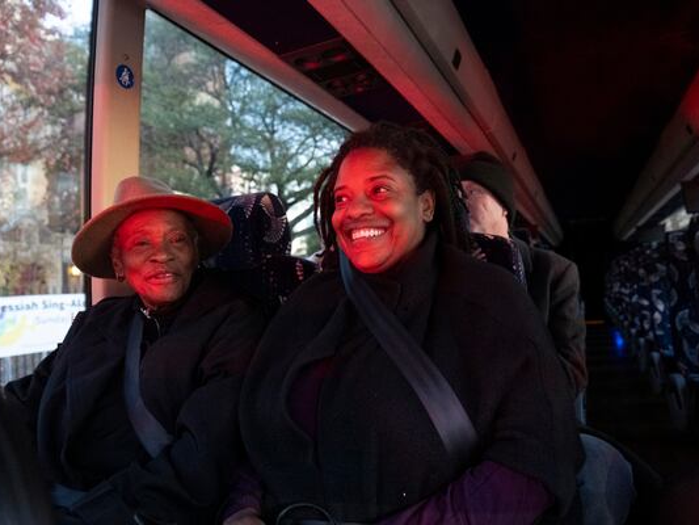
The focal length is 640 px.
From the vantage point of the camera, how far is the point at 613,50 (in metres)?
4.57

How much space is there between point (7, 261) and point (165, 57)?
113cm

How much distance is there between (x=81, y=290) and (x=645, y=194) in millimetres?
9097

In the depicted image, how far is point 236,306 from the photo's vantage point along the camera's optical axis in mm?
2020

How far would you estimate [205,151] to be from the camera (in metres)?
3.07

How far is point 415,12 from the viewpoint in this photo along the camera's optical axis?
2.88m

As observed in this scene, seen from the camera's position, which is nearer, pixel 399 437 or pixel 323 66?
pixel 399 437

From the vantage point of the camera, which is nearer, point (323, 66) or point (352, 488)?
point (352, 488)

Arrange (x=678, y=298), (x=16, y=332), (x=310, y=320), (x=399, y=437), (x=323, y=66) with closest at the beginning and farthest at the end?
(x=399, y=437), (x=310, y=320), (x=16, y=332), (x=323, y=66), (x=678, y=298)

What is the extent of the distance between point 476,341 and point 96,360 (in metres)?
1.24

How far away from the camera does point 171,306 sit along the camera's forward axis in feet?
6.84

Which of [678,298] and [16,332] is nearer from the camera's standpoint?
[16,332]

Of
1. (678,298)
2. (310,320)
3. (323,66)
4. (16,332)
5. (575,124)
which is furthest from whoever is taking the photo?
(575,124)

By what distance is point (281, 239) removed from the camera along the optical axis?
89.8 inches

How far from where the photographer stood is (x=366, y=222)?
165cm

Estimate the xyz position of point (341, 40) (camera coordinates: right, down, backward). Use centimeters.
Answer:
(-4, -103, -300)

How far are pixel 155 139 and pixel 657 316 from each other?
5401 millimetres

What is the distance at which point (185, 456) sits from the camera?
5.63ft

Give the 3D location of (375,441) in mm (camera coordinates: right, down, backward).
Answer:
(57, 387, -1393)

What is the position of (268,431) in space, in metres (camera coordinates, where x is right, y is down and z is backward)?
(-0.19, 0.40, -1.54)

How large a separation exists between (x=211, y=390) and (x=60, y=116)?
4.28 feet

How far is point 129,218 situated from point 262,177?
1407mm

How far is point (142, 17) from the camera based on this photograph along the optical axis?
2.59m
